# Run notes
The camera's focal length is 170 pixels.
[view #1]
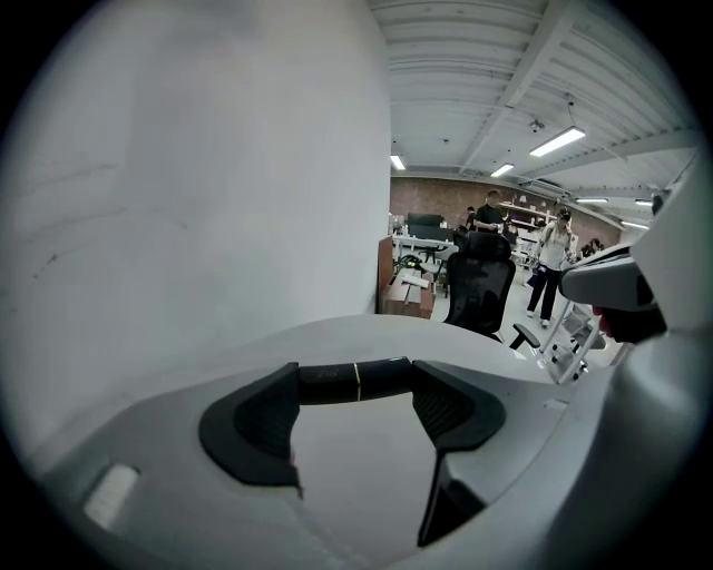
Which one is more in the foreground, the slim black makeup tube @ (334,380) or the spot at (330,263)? The slim black makeup tube @ (334,380)
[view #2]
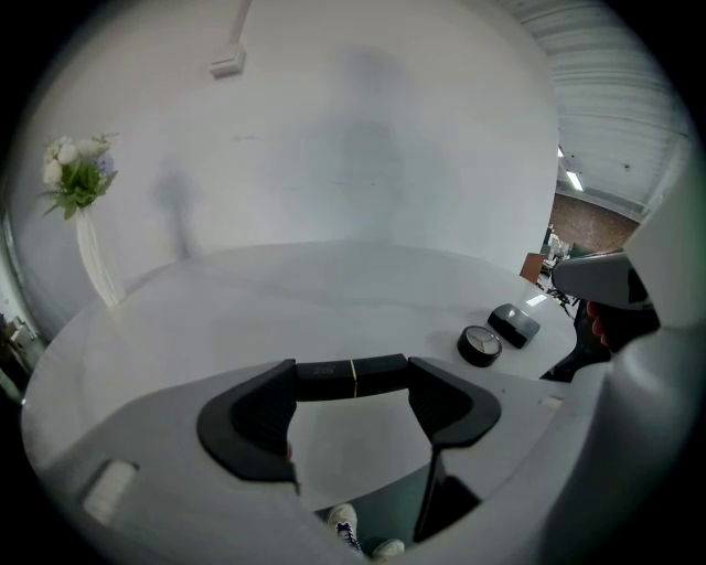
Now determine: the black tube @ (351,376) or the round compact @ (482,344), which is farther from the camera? The round compact
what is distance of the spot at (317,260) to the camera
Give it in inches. 14.6 inches
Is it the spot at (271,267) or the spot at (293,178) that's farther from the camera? The spot at (293,178)
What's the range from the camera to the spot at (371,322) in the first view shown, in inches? 10.5 inches
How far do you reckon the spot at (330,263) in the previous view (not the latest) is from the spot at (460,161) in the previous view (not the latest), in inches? 201.9 inches
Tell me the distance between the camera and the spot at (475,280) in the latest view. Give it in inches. 12.7 inches
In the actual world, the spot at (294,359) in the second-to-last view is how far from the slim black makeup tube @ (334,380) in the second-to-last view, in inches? 5.2 inches
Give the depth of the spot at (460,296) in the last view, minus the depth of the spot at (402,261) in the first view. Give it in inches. -113.2 inches
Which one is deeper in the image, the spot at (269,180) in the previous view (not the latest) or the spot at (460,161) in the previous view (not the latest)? The spot at (460,161) in the previous view (not the latest)
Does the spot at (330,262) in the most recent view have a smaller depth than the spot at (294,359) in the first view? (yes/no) No
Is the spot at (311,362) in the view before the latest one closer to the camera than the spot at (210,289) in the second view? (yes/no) Yes
